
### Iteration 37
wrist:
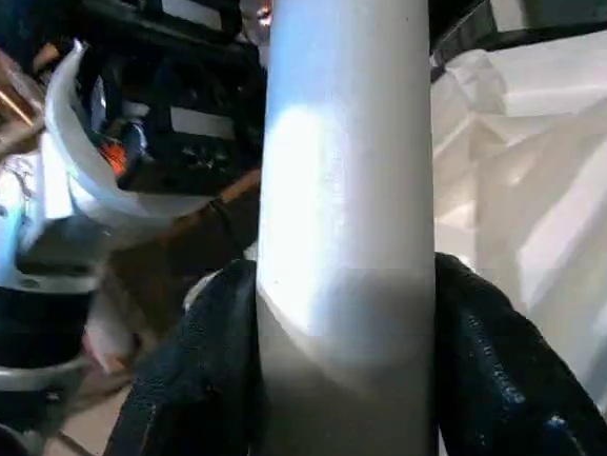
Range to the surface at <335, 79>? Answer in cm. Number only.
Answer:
9
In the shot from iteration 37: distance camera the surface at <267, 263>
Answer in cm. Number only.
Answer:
9

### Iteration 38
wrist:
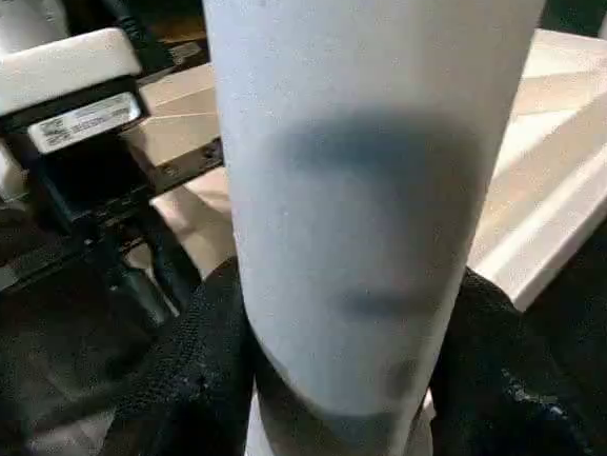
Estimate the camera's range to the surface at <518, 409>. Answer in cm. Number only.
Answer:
6
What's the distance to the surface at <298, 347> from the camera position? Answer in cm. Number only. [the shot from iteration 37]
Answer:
8
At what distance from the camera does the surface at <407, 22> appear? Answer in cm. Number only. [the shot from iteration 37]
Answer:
9
